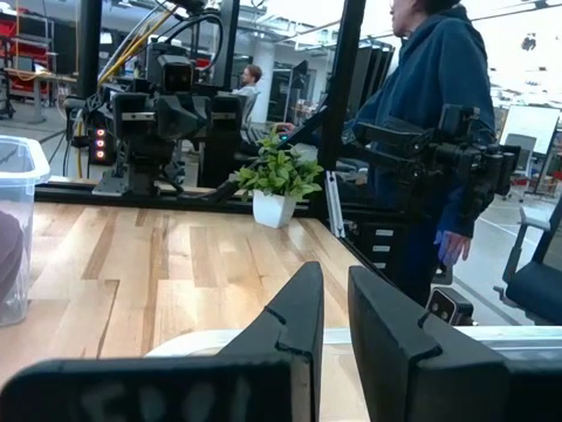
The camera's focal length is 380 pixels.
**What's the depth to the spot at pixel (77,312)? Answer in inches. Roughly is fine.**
Its depth is about 15 in.

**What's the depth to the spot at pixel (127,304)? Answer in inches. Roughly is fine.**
Its depth is about 16 in.

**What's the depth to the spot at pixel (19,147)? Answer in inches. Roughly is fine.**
Its depth is about 17 in.

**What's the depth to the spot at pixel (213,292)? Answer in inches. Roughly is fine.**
Its depth is about 17 in.

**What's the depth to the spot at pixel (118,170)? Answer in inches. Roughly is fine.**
Its depth is about 29 in.

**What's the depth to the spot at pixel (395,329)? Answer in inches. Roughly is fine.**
Its depth is about 3 in.

